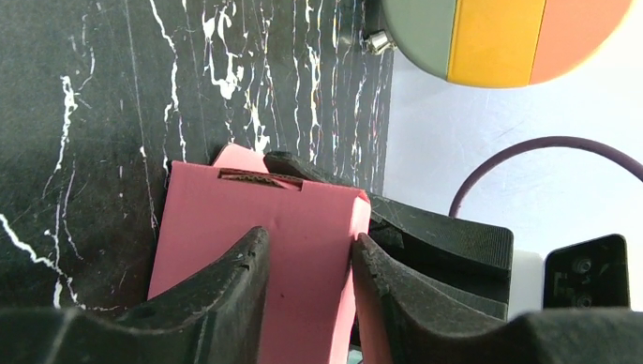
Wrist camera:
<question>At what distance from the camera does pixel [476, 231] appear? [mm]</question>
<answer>191mm</answer>
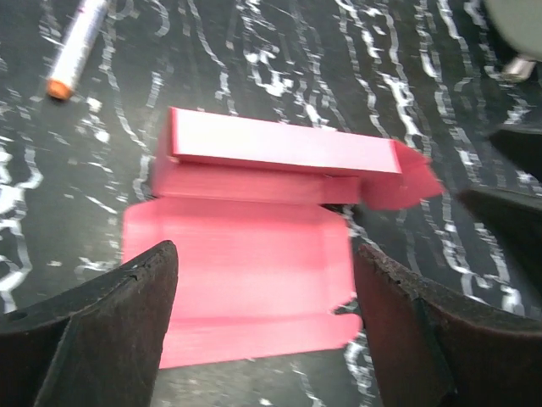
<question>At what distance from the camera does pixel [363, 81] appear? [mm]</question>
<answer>330mm</answer>
